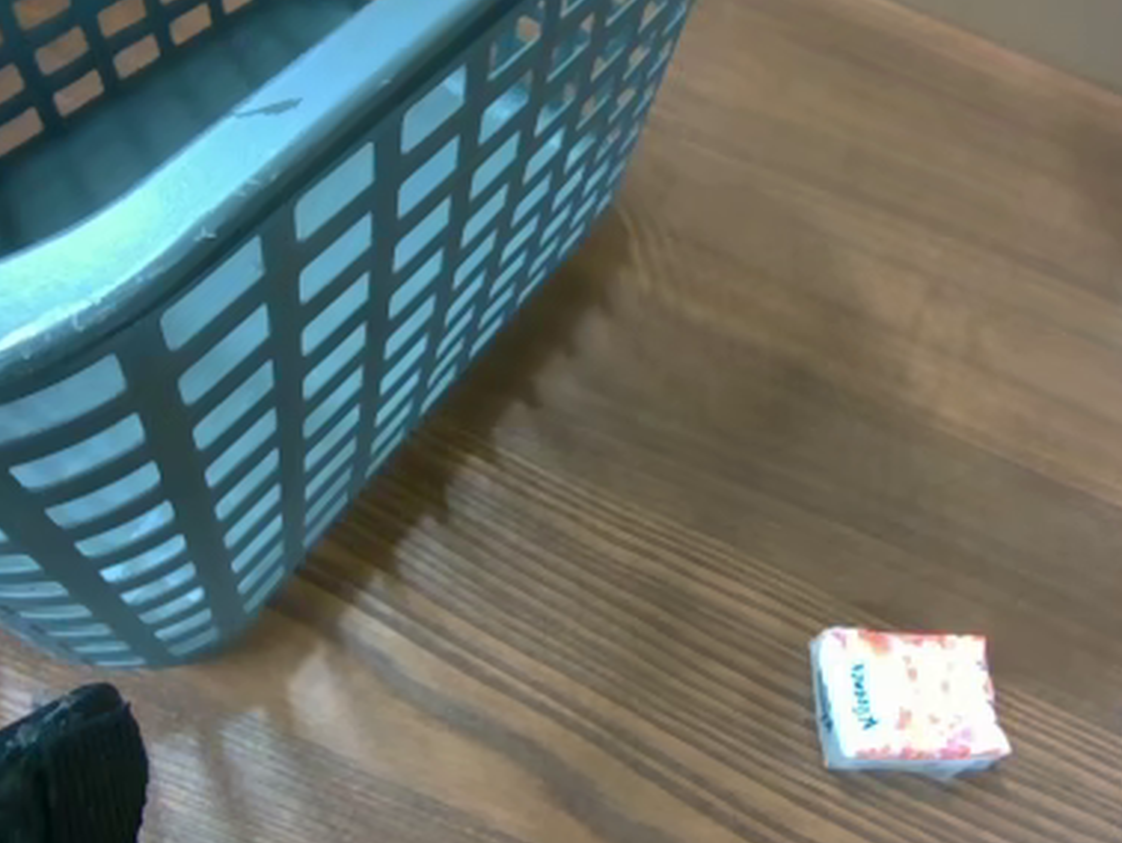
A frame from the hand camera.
Seen from the camera, the small red-and-white box lies at a depth of 392 millimetres.
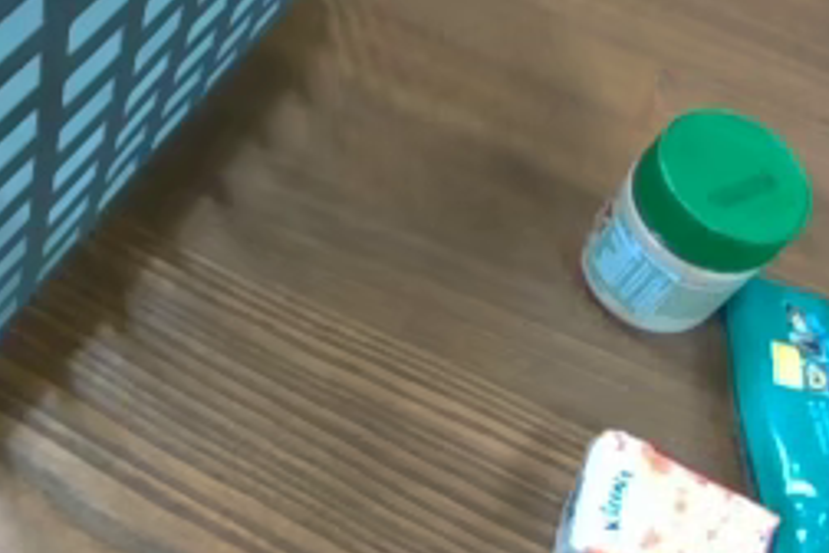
Seen from the camera, the green-lidded jar lies at a depth of 411 millimetres.
